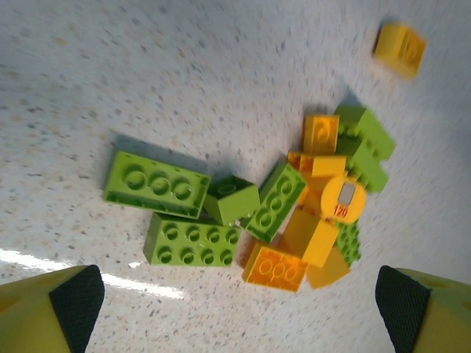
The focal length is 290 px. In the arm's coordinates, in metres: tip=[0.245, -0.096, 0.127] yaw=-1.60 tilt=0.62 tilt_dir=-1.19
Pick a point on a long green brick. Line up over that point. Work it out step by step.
Long green brick: at (144, 183)
Going straight down, the gripper lands at: (147, 196)
Error right in the image ≈ -0.001 m
Error up in the image ≈ 0.009 m
Image right, in the arm's axes = (cos(yaw), sin(yaw)) = (cos(-1.60), sin(-1.60)) = (-0.029, -1.000)
Image up, in the arm's axes = (-sin(yaw), cos(yaw)) = (1.000, -0.029)
Move = error right × image right + error up × image up = -0.001 × (-0.029, -1.000) + 0.009 × (1.000, -0.029) = (0.009, 0.001) m
Goal = tip + move = (0.245, -0.096) + (0.009, 0.001) = (0.254, -0.095) m
Length of the move = √(0.009² + 0.001²) = 0.009 m
Already lined up (within 0.02 m)? 0.009 < 0.02, so yes
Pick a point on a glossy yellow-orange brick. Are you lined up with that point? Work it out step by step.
Glossy yellow-orange brick: at (270, 268)
Going straight down, the gripper lands at: (147, 196)
Error right in the image ≈ 0.092 m
Error up in the image ≈ -0.075 m
Image right, in the arm's axes = (cos(yaw), sin(yaw)) = (cos(-1.60), sin(-1.60)) = (-0.029, -1.000)
Image up, in the arm's axes = (-sin(yaw), cos(yaw)) = (1.000, -0.029)
Move = error right × image right + error up × image up = 0.092 × (-0.029, -1.000) + (-0.075) × (1.000, -0.029) = (-0.078, -0.090) m
Goal = tip + move = (0.245, -0.096) + (-0.078, -0.090) = (0.167, -0.186) m
Length of the move = √((-0.078)² + (-0.090)²) = 0.119 m
Lined up (within 0.02 m)? 0.119 ≥ 0.02, so no
